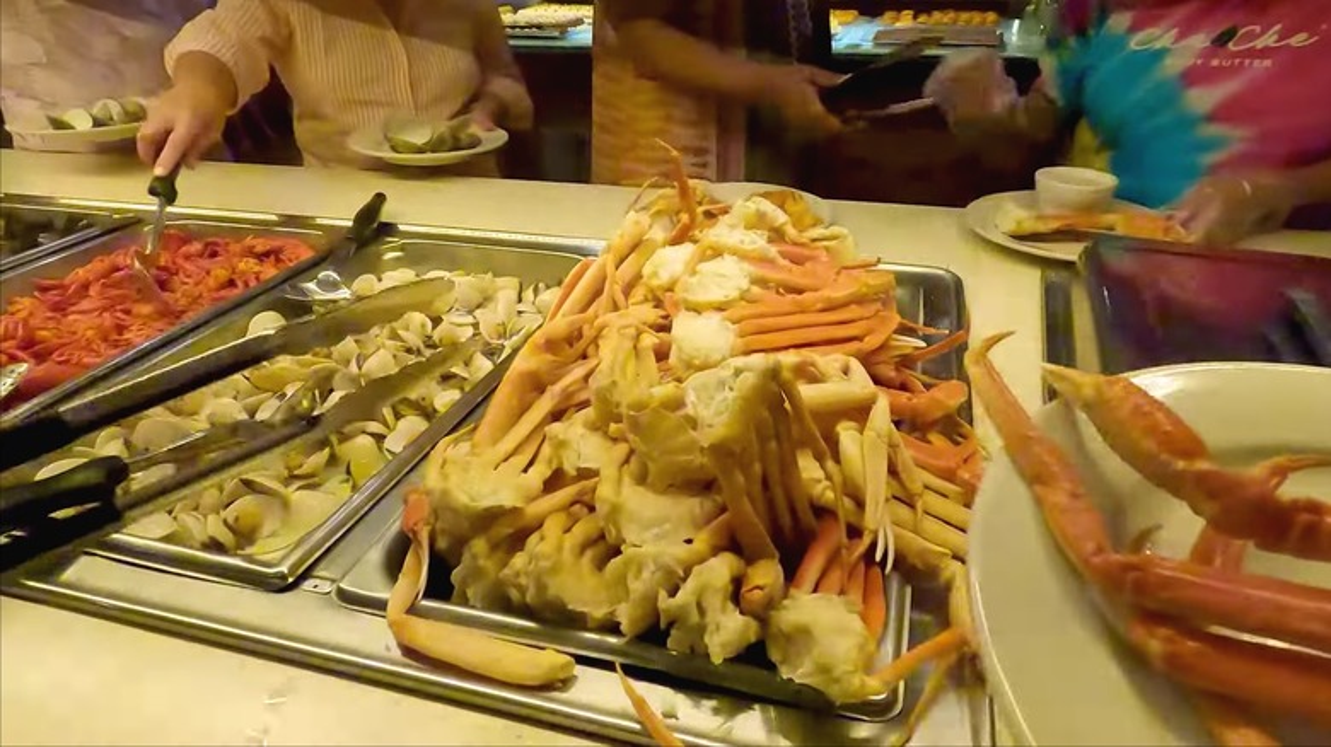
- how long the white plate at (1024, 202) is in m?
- 0.22 metres
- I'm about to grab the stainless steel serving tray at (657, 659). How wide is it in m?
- 0.29 metres
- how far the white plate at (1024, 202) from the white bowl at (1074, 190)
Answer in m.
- 0.10 metres
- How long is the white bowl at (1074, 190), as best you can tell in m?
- 0.09 metres
